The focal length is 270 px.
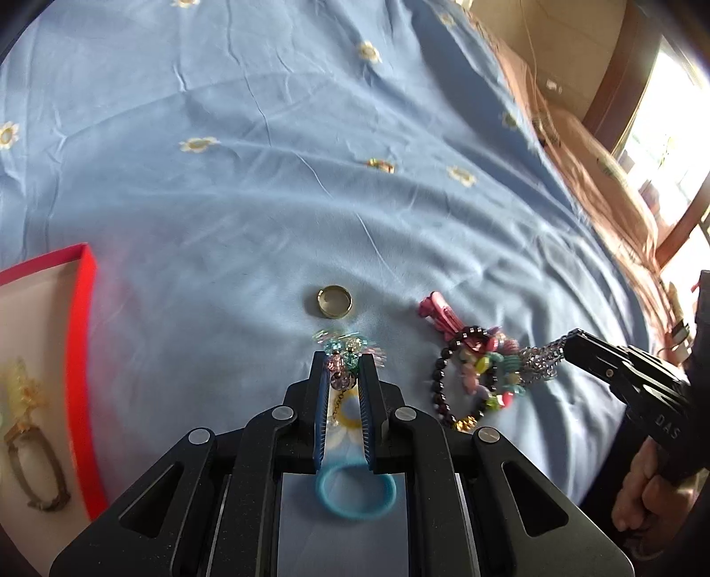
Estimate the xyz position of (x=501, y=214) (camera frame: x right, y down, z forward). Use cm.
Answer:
(17.7, -8.7, 26.0)

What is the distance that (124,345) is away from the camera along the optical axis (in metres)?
0.134

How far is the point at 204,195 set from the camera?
19.5cm

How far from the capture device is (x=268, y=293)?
0.174m

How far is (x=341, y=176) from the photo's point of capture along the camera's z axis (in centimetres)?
24.2

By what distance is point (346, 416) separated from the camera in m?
0.141

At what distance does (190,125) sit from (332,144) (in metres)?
0.184

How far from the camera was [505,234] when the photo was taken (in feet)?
0.822

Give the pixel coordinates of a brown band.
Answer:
[38,475]

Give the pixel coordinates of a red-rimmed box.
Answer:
(80, 355)

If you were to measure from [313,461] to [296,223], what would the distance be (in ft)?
0.558

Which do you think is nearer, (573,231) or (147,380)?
(147,380)

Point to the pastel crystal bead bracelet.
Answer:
[344, 355]

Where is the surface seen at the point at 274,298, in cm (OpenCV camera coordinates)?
(-4.4, 0.4, 17.3)

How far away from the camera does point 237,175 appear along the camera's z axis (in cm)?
22.4

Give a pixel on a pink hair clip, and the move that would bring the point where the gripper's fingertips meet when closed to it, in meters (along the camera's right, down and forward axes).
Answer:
[437,313], offset (0.065, -0.020, 0.048)

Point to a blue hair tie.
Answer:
(357, 491)

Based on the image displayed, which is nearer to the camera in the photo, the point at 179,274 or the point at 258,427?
the point at 258,427

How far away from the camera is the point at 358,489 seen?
4.44 inches

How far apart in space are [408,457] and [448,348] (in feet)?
0.376

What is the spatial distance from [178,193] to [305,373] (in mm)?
184

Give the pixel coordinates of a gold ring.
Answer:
(334,302)

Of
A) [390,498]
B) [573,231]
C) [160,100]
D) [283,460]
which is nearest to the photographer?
[283,460]
